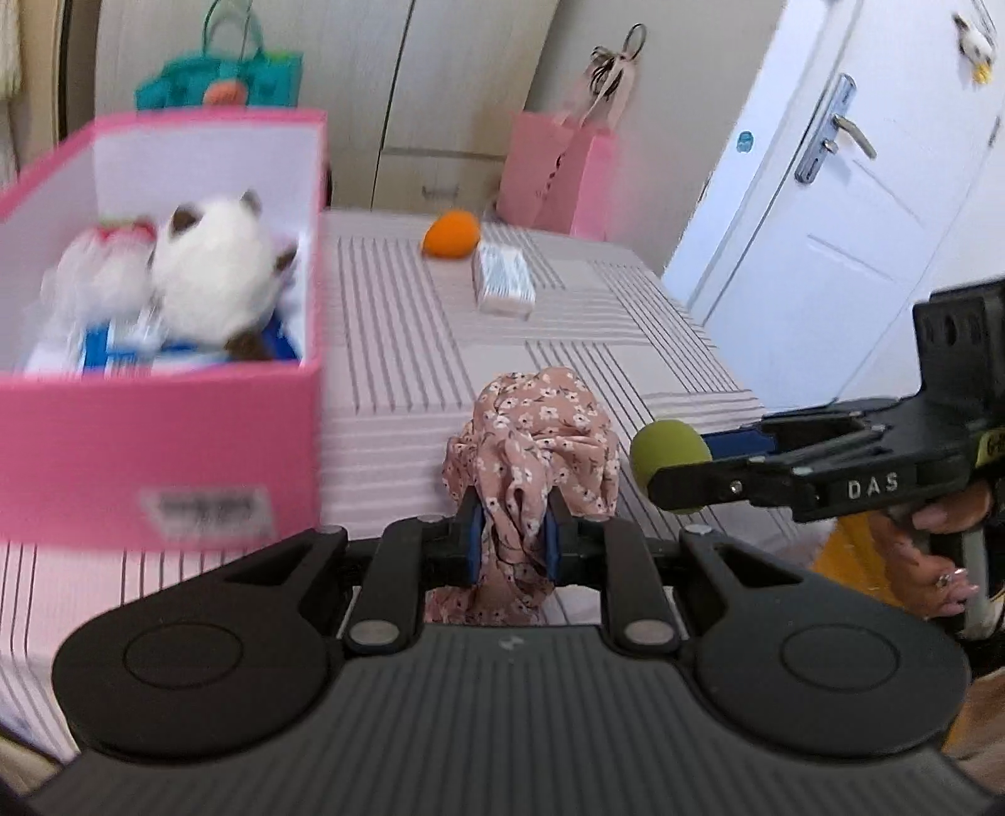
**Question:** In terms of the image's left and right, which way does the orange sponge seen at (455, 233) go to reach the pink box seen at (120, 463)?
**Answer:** left

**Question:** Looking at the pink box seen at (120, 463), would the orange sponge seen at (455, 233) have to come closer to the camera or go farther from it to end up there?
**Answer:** closer

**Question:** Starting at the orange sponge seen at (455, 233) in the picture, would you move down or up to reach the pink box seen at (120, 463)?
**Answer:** down

